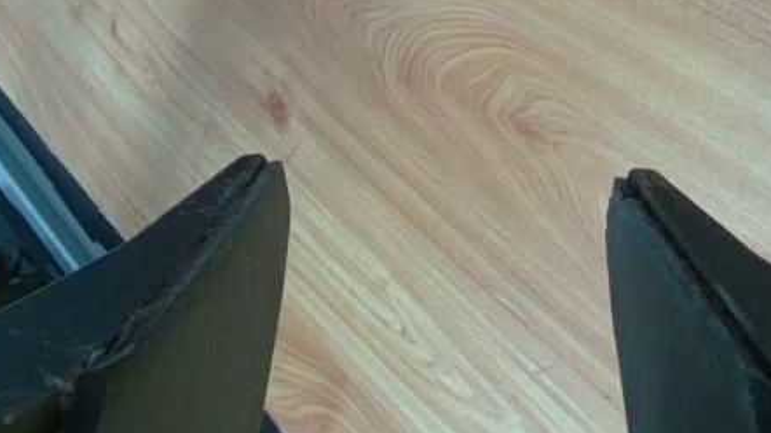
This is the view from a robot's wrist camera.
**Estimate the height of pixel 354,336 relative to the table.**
0.0 cm

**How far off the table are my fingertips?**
14.9 cm

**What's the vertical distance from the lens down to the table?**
25.1 cm

